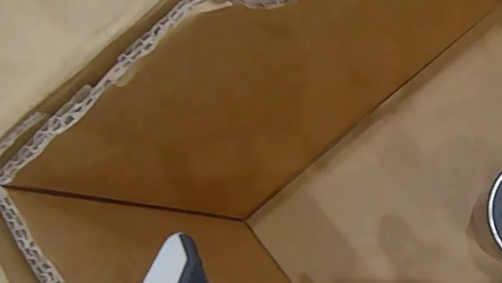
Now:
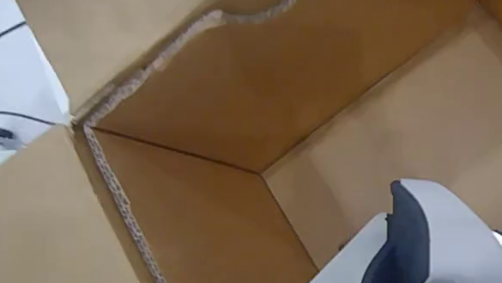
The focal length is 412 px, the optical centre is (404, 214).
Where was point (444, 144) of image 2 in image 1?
[481, 166]
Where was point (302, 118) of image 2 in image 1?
[303, 145]
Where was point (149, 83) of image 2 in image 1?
[103, 106]
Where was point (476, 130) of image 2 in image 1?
out of view
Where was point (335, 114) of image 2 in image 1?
[339, 138]
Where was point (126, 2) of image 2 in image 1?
out of view
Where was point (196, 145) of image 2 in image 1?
[168, 194]
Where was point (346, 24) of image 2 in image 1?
[375, 17]
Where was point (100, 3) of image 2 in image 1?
out of view
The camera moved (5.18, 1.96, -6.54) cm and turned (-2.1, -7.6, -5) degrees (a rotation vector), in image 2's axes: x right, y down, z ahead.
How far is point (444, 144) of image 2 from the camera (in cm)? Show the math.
Match in image 1: (481, 166)
Lens distortion: small
Corrected for the turn = (481, 166) rotated by (2.1, 7.6, 5) degrees = (545, 158)
Parallax in x = 545 − 444 = 101 px
Pixels from centre = 545 − 404 = 141 px
Depth = (focal length × move right − pixels from centre × move ahead) ÷ parallax = (412 × 5.18 − 141 × (-6.54)) ÷ 101 = (2134.16 − (-922.14)) ÷ 101 = 3056.3 ÷ 101 = 30.3 cm
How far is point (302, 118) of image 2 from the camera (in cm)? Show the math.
Match in image 1: (303, 145)
Lens distortion: small
Corrected for the turn = (303, 145) rotated by (2.1, 7.6, 5) degrees = (366, 125)
Parallax in x = 366 − 302 = 64 px
Pixels from centre = 366 − 404 = -38 px
Depth = (focal length × move right − pixels from centre × move ahead) ÷ parallax = (412 × 5.18 − (-38) × (-6.54)) ÷ 64 = (2134.16 − 248.52) ÷ 64 = 1885.64 ÷ 64 = 29.5 cm
